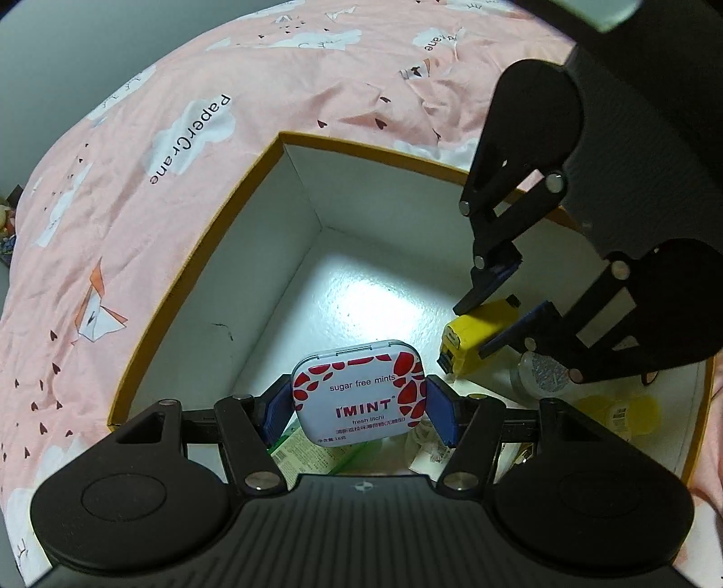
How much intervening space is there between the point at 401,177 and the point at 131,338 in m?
0.27

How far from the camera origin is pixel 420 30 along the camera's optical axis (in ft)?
1.76

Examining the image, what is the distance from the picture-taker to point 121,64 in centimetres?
102.5

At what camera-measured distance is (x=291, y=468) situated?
0.20 meters

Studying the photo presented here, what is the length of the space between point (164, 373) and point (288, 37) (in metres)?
0.72

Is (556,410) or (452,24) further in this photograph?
(452,24)

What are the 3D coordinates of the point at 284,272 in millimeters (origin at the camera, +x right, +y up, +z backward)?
(-62, 23, -264)

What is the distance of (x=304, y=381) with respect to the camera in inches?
5.18

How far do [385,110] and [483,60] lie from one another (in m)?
0.17

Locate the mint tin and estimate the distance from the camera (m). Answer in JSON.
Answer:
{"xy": [357, 394], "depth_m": 0.136}

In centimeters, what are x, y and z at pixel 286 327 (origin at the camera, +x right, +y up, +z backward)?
(-6.1, -2.0, -26.4)

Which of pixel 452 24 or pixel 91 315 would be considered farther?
pixel 452 24

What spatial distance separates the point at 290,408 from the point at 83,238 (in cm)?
44.5

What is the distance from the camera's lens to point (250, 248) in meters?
0.21

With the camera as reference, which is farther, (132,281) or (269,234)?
(132,281)

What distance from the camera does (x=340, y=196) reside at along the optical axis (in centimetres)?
23.6

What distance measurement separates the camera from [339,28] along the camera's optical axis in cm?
58.0

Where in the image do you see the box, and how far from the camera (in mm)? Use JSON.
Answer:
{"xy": [289, 149], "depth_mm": 204}

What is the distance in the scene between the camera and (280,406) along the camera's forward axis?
0.385 ft
